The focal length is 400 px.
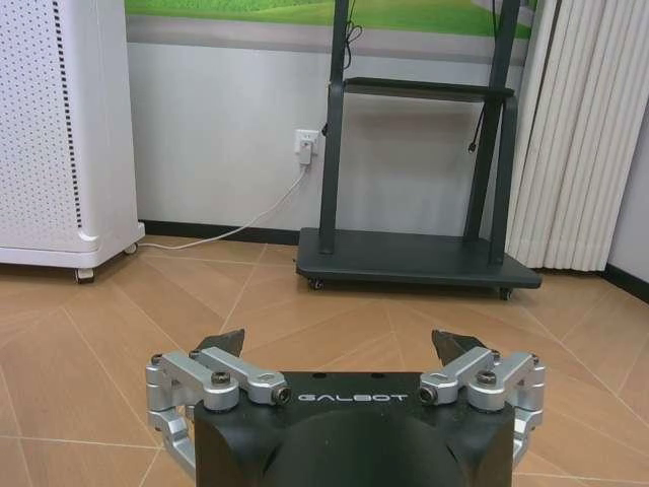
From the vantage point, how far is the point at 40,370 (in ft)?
2.333

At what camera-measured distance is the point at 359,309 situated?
3.421ft

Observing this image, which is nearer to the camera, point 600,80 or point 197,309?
point 197,309

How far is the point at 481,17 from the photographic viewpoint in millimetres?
1304

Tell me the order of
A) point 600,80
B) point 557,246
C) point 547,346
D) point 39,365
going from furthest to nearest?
point 557,246, point 600,80, point 547,346, point 39,365

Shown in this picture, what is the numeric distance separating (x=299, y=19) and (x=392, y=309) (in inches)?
39.28

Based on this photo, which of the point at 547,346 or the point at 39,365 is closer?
the point at 39,365

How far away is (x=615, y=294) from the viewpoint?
1261 millimetres

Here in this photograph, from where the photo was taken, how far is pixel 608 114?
123.7 cm

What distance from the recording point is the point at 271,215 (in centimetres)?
151.8

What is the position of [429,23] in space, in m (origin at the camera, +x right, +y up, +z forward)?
(0.367, 0.738, 1.313)

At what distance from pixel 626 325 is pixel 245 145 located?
4.252 ft

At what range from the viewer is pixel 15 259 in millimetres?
1029

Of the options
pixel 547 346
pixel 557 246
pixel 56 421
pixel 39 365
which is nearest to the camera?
pixel 56 421

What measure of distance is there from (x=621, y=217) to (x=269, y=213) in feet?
4.052

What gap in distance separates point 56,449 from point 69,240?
61.5cm

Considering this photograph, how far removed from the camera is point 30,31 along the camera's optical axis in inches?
34.36

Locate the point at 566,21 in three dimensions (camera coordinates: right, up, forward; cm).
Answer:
(73.6, 66.6, 117.2)

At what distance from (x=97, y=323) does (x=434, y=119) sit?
3.977 feet

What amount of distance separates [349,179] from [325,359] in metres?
0.819

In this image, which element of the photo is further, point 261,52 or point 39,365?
point 261,52

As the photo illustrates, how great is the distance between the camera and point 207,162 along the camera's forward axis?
1.467 m

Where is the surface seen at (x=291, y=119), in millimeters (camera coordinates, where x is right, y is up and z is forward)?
(-99, 450, 1413)
